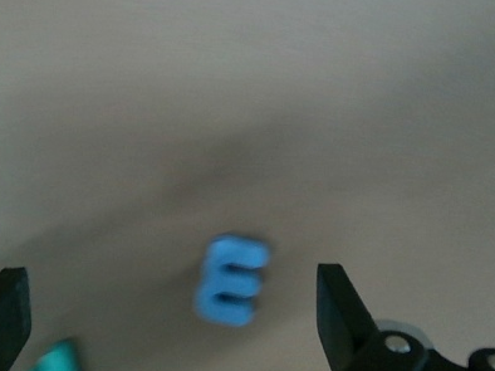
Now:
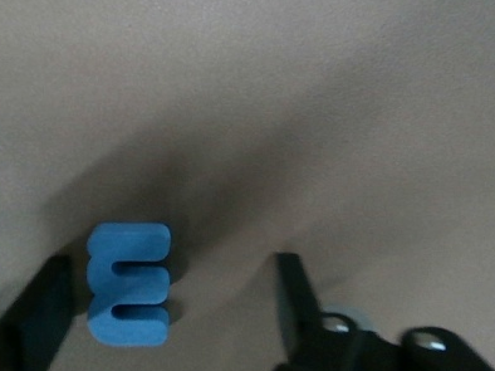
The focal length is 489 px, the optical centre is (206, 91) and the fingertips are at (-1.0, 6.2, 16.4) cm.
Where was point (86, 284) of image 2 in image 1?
[197, 275]
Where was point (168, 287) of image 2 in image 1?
[259, 286]
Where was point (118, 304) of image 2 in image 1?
[219, 293]
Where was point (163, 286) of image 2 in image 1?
[255, 285]
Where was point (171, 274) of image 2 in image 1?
[262, 278]
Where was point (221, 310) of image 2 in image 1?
[292, 307]
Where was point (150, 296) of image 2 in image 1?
[244, 290]
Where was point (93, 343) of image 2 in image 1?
[192, 317]
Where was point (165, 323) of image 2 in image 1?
[249, 311]
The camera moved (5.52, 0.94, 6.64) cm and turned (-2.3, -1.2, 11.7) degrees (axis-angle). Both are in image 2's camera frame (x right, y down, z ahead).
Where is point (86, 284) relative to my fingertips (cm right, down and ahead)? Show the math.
Same point in image 1: (197, 275)
Lens distortion: small
Without the rotation = (197, 275) rotated by (2.3, 1.2, -11.7) degrees = (242, 250)
Parallax in x = 242 - 86 = 156 px
Pixels from centre = 242 - 206 = 36 px
Depth = (focal length × move right - pixels from centre × move ahead) / parallax = (489 × 5.52 - 36 × 6.64) / 156 = (2699.28 - 239.04) / 156 = 2460.24 / 156 = 15.8 cm
Right of the camera = (x - centre x) × depth / focal length = (86 - 206) × 15.8 / 489 = -3.9 cm
Down from the camera = (y - centre y) × depth / focal length = (284 - 91) × 15.8 / 489 = 6.2 cm
From the fingertips = (right, down, depth) - fingertips = (-3.9, 6.2, 15.8) - (-1.0, 6.2, 16.4) = (-2.9, 0.0, -0.6) cm
Between the fingers? maybe
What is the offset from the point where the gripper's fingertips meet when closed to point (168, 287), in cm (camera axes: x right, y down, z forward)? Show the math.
Same point in image 1: (259, 286)
Lens distortion: small
Without the rotation = (259, 286) rotated by (2.3, 1.2, -11.7) degrees = (305, 249)
Parallax in x = 305 - 168 = 137 px
Pixels from centre = 305 - 206 = 99 px
Depth = (focal length × move right - pixels from centre × move ahead) / parallax = (489 × 5.52 - 99 × 6.64) / 137 = (2699.28 - 657.36) / 137 = 2041.92 / 137 = 14.9 cm
Right of the camera = (x - centre x) × depth / focal length = (168 - 206) × 14.9 / 489 = -1.2 cm
Down from the camera = (y - centre y) × depth / focal length = (287 - 91) × 14.9 / 489 = 6.0 cm
From the fingertips = (right, down, depth) - fingertips = (-1.2, 6.0, 14.9) - (-1.0, 6.2, 16.4) = (-0.2, -0.2, -1.5) cm
Between the fingers? yes
